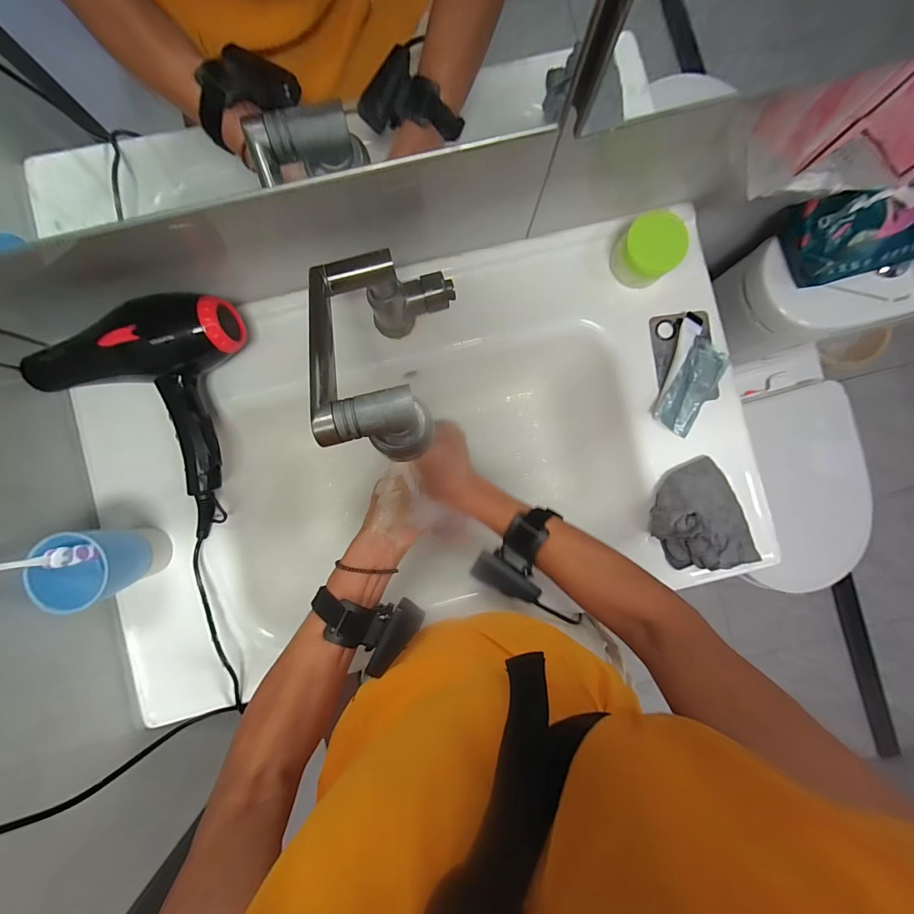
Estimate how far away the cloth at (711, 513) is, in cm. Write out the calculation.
Endpoints: (674, 467), (716, 571)
Actual span ≈ 13.3 cm
Apparent span = √((716 − 674)² + (571 − 467)²) = 112 px
Focal length ≈ 390 px
Distance = focal length × actual span / apparent span = 390 × 13.3 / 112 = 46.3 cm
